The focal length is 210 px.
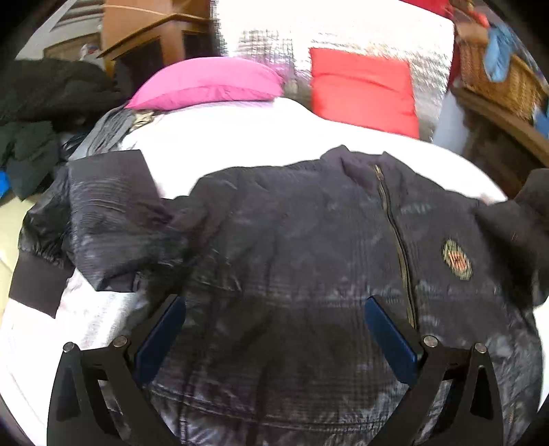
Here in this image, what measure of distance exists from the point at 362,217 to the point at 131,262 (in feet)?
0.785

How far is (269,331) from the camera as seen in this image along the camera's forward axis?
152mm

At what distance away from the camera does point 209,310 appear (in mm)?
162

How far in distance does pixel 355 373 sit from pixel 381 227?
157 mm

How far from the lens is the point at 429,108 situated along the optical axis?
0.597 meters

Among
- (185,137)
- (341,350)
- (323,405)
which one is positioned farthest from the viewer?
(185,137)

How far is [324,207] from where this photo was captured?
241 millimetres

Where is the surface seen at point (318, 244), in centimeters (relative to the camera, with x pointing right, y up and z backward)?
(4.6, -0.9, -20.7)

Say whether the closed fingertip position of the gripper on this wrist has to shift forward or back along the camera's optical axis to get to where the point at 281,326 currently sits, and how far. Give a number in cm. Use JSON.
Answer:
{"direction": "forward", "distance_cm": 2.4}

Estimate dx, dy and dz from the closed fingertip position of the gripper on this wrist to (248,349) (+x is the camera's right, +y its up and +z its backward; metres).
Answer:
(-0.018, -0.051, -0.010)

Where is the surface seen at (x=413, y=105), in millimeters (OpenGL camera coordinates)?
(502, 462, -521)

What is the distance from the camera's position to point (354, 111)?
542mm

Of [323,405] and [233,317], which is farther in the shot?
[233,317]

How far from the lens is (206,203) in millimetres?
234

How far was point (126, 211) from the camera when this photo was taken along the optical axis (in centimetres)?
16.6

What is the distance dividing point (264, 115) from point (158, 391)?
502 millimetres

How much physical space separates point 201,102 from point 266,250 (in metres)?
0.438

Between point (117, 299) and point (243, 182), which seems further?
point (243, 182)

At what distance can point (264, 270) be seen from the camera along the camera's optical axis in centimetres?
18.9

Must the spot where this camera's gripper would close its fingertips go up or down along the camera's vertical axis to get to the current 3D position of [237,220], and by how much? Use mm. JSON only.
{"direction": "up", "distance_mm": 51}

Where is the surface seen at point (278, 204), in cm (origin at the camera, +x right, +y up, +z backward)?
(0.6, 3.6, -24.6)

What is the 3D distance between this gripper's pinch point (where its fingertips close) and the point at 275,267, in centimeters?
6.1

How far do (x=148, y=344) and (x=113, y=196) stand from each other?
0.571ft

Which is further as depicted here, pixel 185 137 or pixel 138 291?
pixel 185 137

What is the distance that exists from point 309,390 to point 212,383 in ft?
0.226

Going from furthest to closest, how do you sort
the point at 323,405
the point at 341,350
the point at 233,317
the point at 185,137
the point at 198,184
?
the point at 185,137, the point at 198,184, the point at 233,317, the point at 341,350, the point at 323,405

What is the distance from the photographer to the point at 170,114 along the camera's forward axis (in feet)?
1.467
